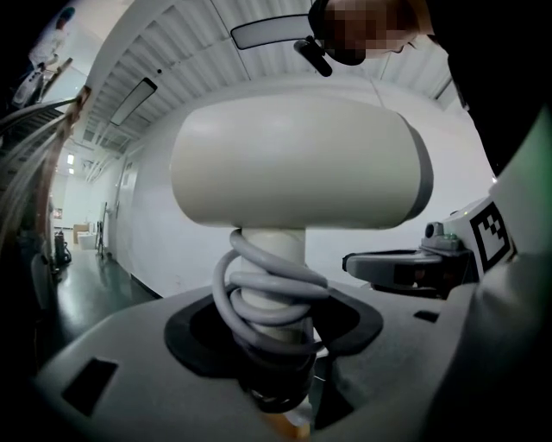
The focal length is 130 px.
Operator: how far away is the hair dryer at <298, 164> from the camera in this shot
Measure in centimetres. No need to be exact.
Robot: 7cm
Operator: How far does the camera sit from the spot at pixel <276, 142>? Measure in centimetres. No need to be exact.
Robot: 7cm
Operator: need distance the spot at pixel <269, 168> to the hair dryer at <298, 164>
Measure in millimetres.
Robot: 17mm
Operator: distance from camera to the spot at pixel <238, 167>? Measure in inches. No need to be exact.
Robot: 3in
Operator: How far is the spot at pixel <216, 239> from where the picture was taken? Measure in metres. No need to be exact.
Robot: 0.97m
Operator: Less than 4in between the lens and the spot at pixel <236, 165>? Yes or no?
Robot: yes
